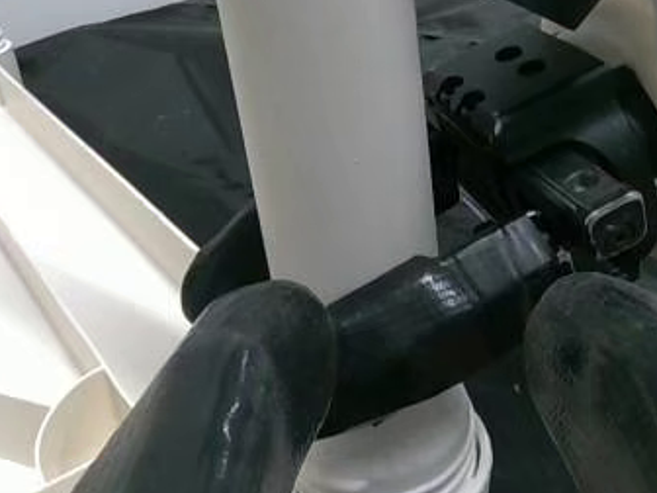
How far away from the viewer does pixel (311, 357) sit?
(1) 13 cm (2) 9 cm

(2) 9 cm

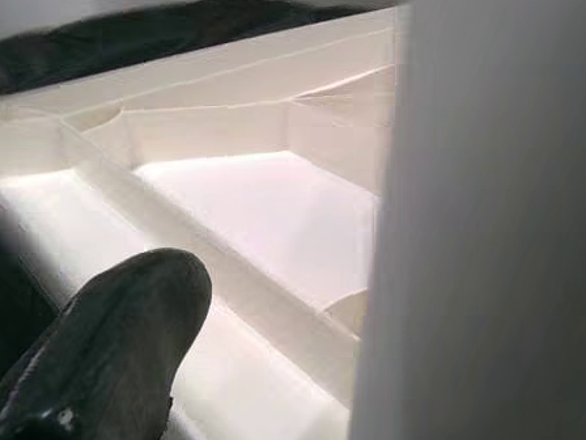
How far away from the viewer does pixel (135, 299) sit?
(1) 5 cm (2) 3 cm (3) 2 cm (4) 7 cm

(4) 7 cm

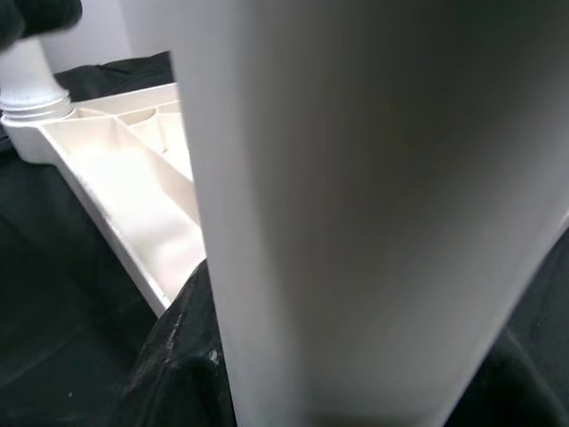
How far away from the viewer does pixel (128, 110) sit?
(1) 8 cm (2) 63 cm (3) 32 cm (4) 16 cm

(3) 32 cm

